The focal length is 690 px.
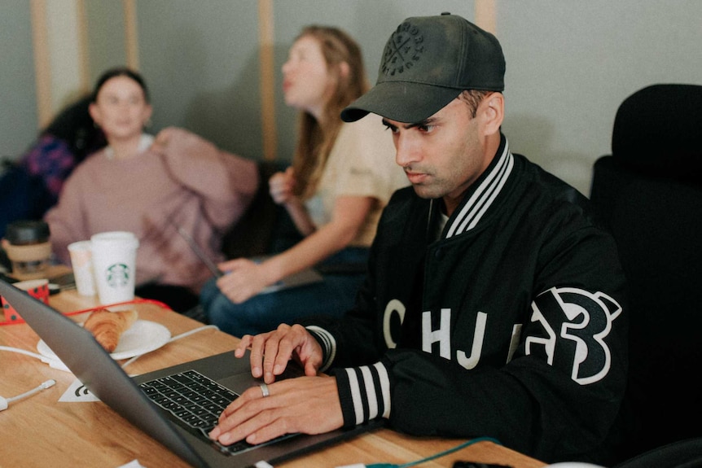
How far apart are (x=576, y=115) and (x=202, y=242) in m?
1.41

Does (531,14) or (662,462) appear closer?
(662,462)

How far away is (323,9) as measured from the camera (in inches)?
102

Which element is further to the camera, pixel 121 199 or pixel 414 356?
pixel 121 199

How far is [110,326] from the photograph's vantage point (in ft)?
3.66

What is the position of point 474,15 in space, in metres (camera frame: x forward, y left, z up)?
(2.07, -0.37, 0.65)

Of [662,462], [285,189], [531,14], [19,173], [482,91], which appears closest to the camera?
[662,462]

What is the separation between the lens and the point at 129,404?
2.57 ft

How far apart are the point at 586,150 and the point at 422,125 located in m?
0.92

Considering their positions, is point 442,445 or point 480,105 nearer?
point 442,445

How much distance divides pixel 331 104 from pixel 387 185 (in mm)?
377

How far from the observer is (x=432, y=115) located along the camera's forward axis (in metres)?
1.11

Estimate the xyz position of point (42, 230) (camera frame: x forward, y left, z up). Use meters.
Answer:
(1.61, 0.71, 0.01)

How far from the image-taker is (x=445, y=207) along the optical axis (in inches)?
50.9

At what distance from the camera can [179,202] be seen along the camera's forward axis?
8.53ft

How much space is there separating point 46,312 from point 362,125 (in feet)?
4.41

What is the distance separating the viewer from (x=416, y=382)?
0.85 m

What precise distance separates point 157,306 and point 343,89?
1081mm

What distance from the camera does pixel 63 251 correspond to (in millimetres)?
2643

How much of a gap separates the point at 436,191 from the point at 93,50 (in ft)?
10.7

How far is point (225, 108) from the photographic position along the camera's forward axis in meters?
3.13

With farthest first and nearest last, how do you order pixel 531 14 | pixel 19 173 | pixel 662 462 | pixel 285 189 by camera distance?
pixel 19 173
pixel 285 189
pixel 531 14
pixel 662 462

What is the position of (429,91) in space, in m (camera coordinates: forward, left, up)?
(1.08, -0.12, 0.22)
